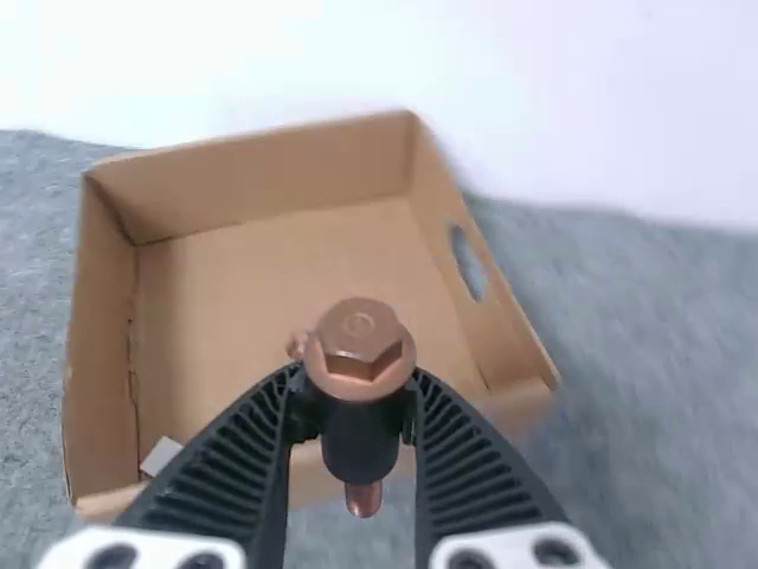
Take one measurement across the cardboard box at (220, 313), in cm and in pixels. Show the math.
Actual span ≈ 20.0 cm
Edge pixels: (68, 346), (490, 256)
Span in pixels = √((490 - 68)² + (346 - 256)²) = 431 px
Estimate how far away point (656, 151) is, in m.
0.339
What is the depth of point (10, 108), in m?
0.397
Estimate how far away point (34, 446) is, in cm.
26.9
